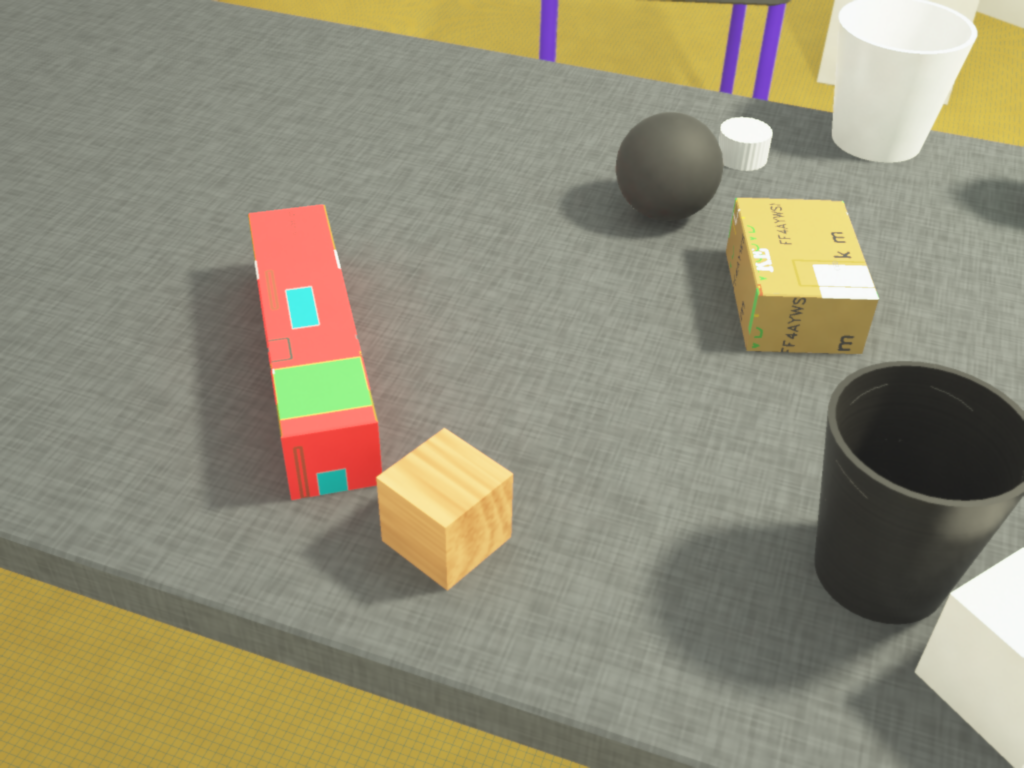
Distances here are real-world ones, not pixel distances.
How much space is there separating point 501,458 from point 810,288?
191mm

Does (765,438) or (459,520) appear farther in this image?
(765,438)

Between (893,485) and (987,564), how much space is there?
12.2 centimetres

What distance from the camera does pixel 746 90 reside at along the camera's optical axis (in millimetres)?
2535

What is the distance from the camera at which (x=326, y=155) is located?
0.760 meters

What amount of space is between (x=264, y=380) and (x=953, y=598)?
1.153 feet

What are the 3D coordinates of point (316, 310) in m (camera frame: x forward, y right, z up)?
(0.564, -0.099, 0.037)

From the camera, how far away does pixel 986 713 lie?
43.2 centimetres

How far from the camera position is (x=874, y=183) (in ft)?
2.451

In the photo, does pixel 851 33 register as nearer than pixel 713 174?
No

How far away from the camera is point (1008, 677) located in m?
0.415

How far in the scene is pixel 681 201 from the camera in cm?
67.2

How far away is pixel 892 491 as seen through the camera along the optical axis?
1.365 ft

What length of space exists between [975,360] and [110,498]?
458 millimetres

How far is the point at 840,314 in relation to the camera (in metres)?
0.594

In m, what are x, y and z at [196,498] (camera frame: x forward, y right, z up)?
(0.524, -0.149, -0.054)

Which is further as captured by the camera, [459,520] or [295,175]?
[295,175]
